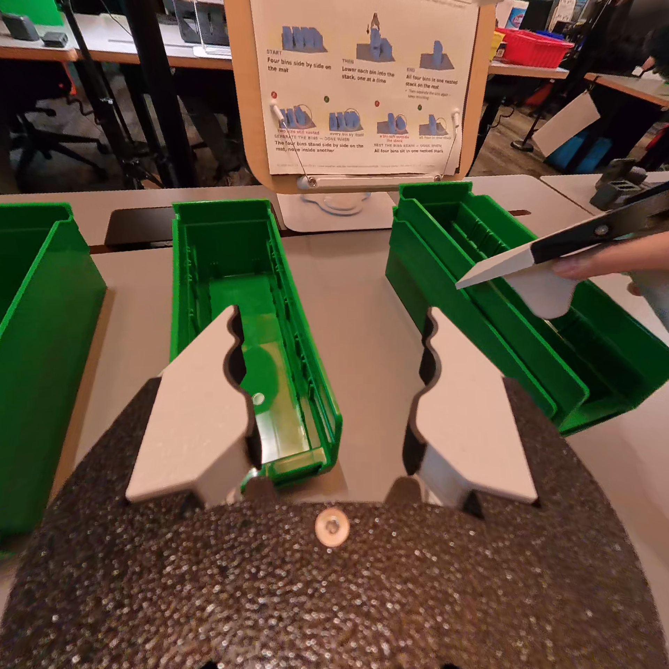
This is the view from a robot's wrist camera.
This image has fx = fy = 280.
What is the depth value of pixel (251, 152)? 34.5 centimetres
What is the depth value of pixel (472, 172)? 256.2 centimetres
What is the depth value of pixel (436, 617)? 4.0 centimetres
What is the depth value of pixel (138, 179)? 130.0 centimetres
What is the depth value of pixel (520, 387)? 8.5 centimetres
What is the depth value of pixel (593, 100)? 247.8 centimetres
